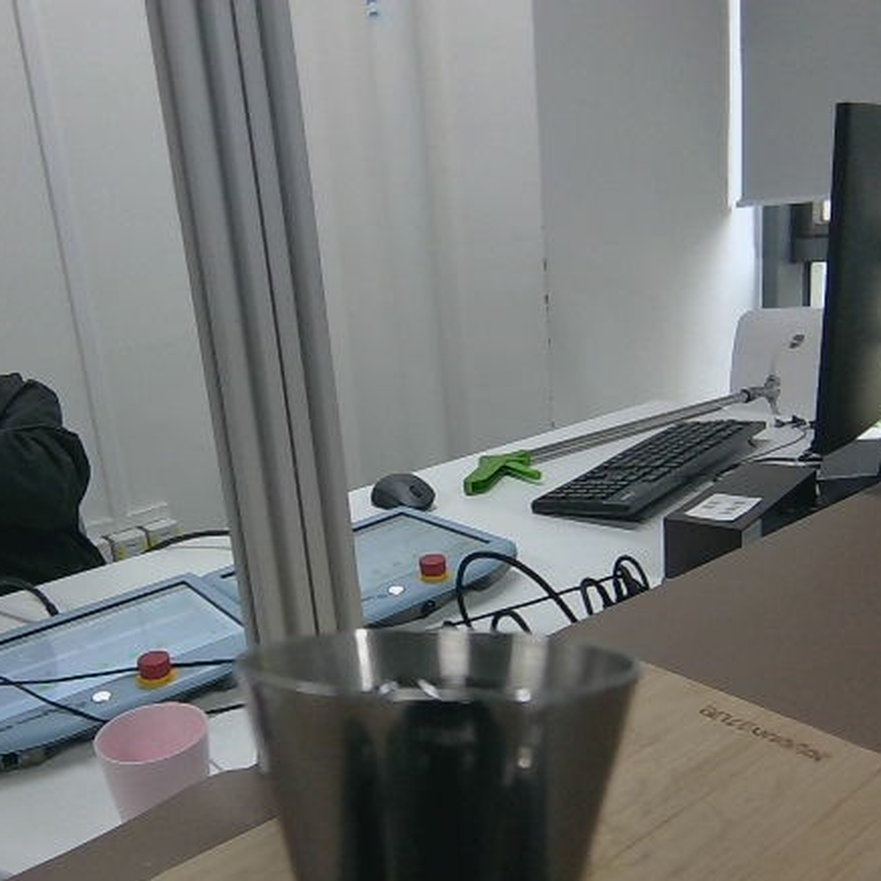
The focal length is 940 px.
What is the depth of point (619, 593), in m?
0.82
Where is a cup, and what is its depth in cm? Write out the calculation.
Location: (154, 750)
Endpoints: (105, 774), (206, 732)
Size in pixels = sqrt((206 - 105)**2 + (774 - 732)**2) = 109 px
Real size ~ 7.3 cm
Depth = focal length * real size / size in pixels = 940 * 7.3 / 109 = 63.0 cm
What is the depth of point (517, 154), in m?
2.32
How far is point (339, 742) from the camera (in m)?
0.13
